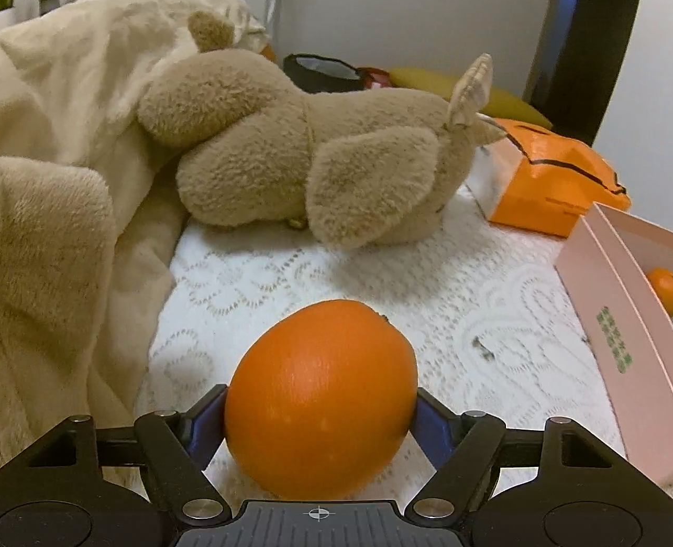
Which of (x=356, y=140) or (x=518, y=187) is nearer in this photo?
(x=356, y=140)

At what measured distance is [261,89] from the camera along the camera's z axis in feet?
0.713

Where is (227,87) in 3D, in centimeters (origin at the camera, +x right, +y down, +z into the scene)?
(-6.3, -11.1, 20.8)

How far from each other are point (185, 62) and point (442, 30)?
1662 millimetres

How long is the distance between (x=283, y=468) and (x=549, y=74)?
2231 mm

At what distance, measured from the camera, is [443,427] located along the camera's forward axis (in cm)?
10.2

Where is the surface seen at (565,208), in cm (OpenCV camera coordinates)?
(20.0, -5.9, 29.8)

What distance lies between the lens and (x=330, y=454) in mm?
106

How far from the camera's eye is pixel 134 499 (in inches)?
2.19

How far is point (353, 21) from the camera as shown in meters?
1.422

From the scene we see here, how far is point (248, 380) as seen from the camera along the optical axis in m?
0.117

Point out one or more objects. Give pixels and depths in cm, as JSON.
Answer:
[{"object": "plush toy", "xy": [316, 163], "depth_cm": 20.2}, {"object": "orange bag", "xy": [551, 179], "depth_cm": 28.2}, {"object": "beige blanket", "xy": [2, 216], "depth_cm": 8.2}]

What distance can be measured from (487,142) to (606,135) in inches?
30.36

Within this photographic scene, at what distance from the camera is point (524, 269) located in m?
0.278

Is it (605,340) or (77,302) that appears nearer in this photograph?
(77,302)

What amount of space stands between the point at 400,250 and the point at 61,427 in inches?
9.13

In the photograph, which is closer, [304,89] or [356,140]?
[356,140]

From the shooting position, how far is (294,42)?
57.94 inches
